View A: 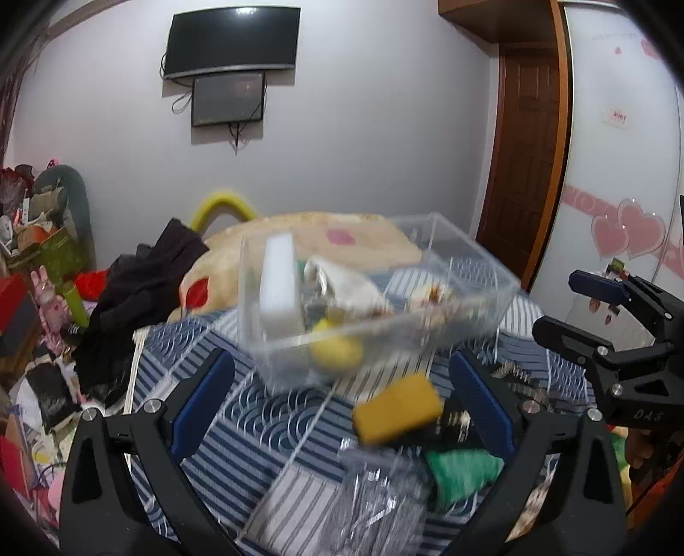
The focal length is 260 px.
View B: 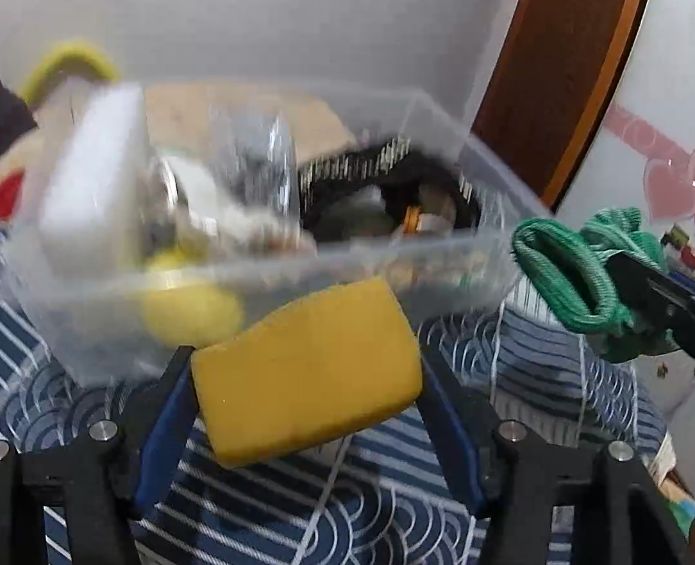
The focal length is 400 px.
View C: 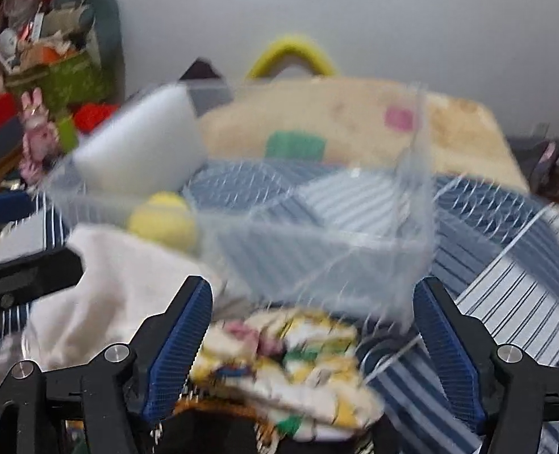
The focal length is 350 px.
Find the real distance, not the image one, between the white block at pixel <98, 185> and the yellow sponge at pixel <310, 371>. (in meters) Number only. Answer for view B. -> 0.099
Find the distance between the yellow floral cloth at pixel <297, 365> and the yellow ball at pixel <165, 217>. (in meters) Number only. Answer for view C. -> 0.098
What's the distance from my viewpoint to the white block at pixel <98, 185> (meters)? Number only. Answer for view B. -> 0.118
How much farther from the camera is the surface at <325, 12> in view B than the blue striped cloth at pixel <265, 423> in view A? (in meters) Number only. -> 1.174
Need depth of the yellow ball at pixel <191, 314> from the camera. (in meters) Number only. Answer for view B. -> 0.132
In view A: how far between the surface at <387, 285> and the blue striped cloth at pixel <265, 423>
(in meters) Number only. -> 0.218
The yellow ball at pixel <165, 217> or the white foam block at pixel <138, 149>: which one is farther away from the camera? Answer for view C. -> white foam block
